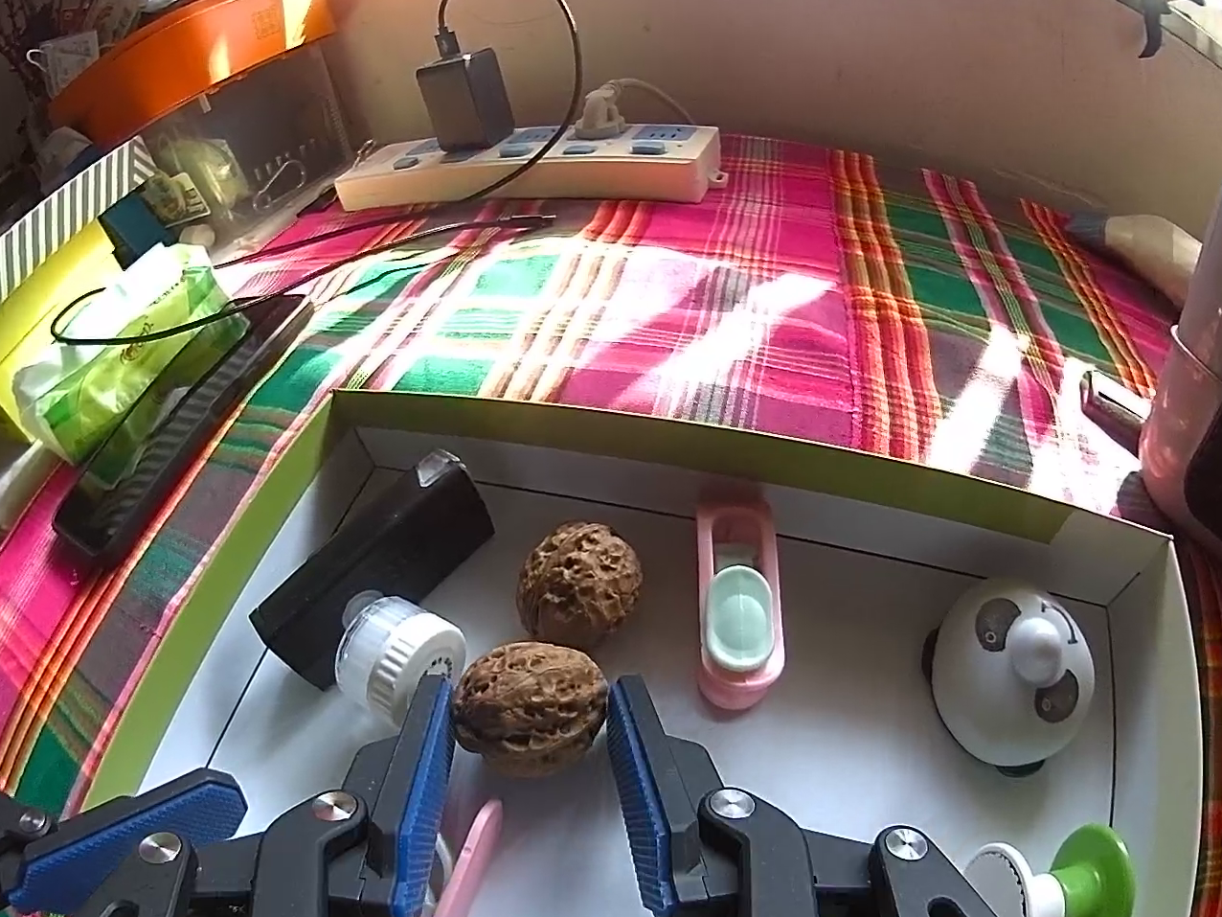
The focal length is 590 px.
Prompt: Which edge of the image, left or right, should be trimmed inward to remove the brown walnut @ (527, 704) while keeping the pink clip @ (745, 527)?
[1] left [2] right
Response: [1]

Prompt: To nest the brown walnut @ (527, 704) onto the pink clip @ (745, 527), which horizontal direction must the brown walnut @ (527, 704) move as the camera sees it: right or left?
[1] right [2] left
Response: [1]

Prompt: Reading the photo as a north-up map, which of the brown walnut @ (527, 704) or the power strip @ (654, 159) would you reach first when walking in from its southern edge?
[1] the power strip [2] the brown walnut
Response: [2]

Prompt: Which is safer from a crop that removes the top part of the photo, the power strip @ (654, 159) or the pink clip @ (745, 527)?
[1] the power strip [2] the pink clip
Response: [2]

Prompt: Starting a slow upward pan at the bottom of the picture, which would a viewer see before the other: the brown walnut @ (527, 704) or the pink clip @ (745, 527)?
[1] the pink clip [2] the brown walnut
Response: [2]

